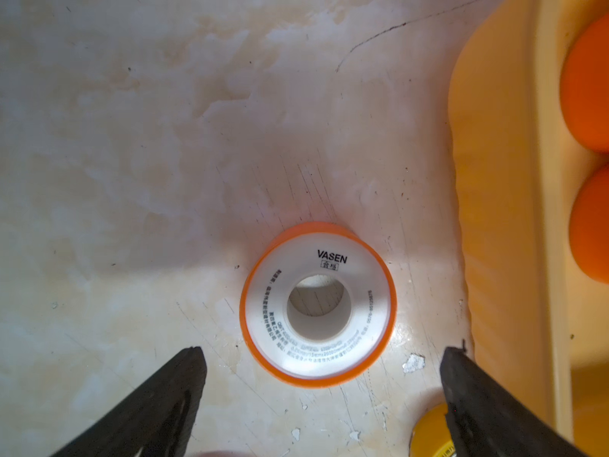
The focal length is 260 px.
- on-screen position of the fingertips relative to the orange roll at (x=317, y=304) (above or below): below
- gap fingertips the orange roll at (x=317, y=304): 4.6 centimeters
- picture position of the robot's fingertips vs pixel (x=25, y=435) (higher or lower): higher
